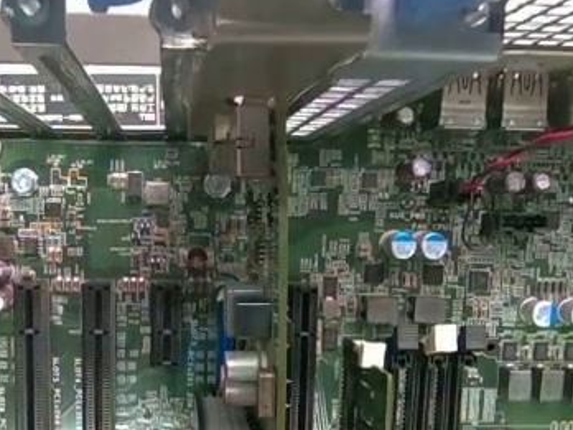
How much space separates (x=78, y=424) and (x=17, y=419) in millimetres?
19

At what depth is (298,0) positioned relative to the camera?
0.302 feet

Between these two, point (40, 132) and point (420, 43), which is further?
point (40, 132)

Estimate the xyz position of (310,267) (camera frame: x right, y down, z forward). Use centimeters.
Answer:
(0.7, 1.6, 20.3)

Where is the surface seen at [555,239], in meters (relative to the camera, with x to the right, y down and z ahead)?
(0.084, 0.008, 0.217)

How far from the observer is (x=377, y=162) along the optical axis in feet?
0.68

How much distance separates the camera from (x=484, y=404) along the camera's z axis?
0.21m

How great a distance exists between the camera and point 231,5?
0.298 feet

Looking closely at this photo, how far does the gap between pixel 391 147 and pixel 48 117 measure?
0.10m

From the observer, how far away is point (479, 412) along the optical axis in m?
0.21

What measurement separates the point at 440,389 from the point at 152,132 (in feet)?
0.39

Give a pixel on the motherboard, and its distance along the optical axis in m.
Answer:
(522,355), 0.215 m

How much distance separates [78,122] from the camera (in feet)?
0.57

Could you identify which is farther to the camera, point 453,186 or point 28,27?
point 453,186

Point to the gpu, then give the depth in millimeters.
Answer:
(247,371), 140 millimeters

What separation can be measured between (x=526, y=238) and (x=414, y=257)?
36mm

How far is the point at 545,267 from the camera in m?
0.22

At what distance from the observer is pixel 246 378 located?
0.14m

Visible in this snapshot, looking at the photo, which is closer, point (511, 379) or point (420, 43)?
point (420, 43)
